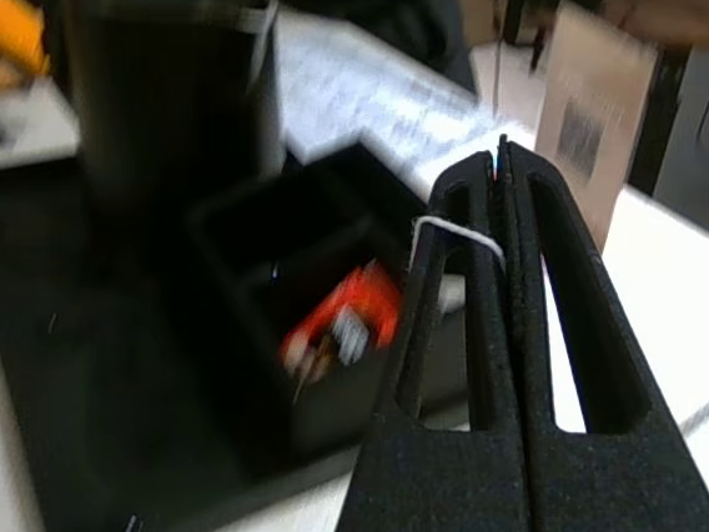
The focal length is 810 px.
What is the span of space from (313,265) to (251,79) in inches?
4.78

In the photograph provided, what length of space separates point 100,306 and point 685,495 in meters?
0.48

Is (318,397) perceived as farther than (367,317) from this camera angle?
No

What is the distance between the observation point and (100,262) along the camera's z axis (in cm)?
55.1

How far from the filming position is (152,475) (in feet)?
1.34

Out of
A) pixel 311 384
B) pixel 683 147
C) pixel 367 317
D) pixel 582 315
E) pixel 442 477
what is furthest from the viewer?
pixel 683 147

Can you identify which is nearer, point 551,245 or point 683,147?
point 551,245

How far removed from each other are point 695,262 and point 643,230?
0.05 meters

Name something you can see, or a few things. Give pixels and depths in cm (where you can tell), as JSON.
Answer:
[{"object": "black kettle", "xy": [166, 80], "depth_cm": 45.1}, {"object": "white string", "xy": [483, 241]}]

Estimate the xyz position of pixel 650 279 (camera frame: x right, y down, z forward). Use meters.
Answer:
(0.208, 0.009, 0.548)

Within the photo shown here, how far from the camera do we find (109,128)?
0.48 m

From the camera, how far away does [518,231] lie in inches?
4.07

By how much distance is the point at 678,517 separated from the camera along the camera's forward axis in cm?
7.1

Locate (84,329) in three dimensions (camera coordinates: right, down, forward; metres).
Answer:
(-0.159, 0.036, 0.499)

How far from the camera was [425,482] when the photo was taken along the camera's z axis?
0.08m

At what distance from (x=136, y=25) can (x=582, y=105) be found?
28.5 cm

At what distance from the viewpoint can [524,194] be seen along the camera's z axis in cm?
10.8

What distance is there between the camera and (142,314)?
1.671ft
